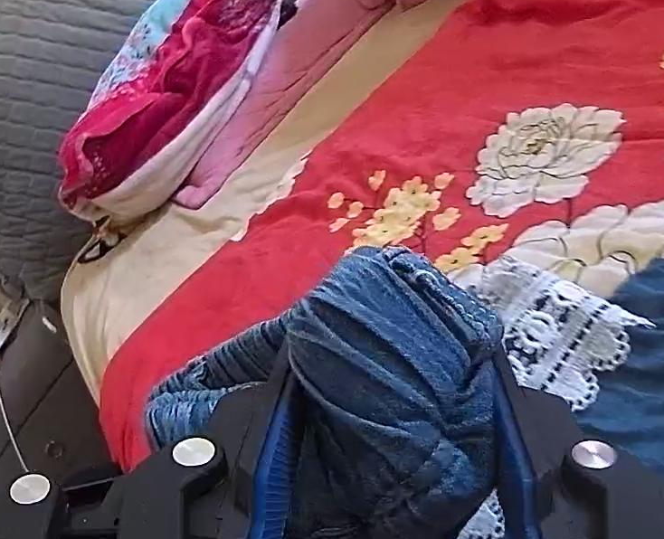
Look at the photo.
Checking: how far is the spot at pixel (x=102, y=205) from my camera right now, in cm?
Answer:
Around 77.4 centimeters.
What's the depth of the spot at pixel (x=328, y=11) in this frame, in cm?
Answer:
Depth: 94.2 centimeters.
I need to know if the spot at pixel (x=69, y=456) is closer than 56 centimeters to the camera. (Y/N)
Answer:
N
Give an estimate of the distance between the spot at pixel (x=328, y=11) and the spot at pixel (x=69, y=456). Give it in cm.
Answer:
Looks like 99.3 centimeters.
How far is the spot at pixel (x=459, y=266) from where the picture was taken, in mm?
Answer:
I'd estimate 316 millimeters.
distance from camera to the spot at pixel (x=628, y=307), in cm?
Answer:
Its depth is about 19.8 centimeters.
